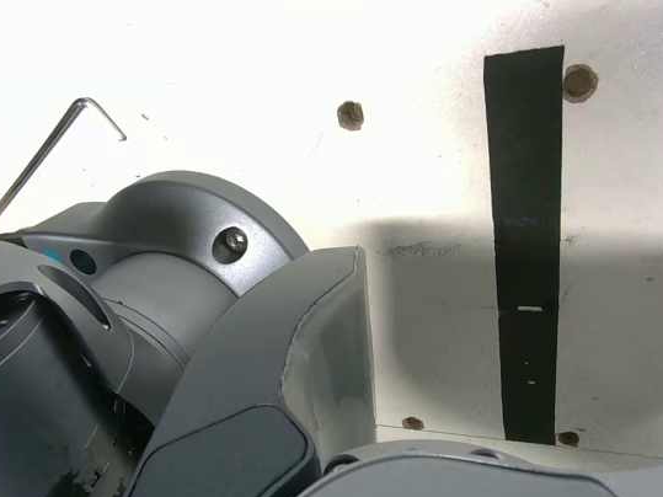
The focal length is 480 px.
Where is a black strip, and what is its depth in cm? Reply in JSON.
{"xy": [529, 246], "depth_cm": 15.3}
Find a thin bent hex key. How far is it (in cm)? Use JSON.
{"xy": [39, 158], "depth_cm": 19.5}
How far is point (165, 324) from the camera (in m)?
0.149
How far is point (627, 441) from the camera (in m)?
0.185
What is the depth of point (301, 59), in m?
0.142
